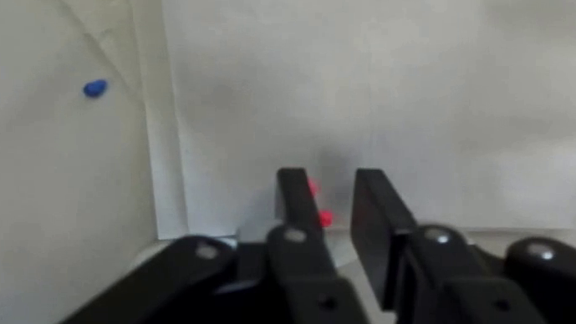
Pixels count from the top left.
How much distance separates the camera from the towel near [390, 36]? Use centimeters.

16.9 cm

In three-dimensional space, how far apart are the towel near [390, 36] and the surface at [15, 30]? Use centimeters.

10.0 cm

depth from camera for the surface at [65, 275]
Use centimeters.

20.1 cm

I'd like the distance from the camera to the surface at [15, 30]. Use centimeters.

15.5 cm

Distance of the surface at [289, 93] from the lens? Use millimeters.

174 mm

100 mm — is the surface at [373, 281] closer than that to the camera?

no

